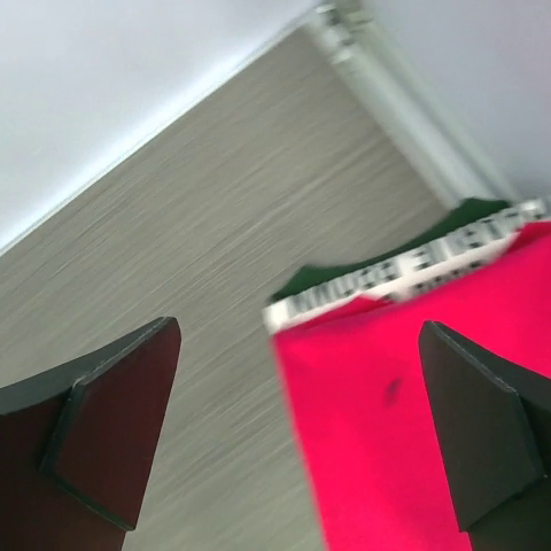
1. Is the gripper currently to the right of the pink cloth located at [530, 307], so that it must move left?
no
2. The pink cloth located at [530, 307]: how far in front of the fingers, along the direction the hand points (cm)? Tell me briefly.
Roughly 9.9 cm.
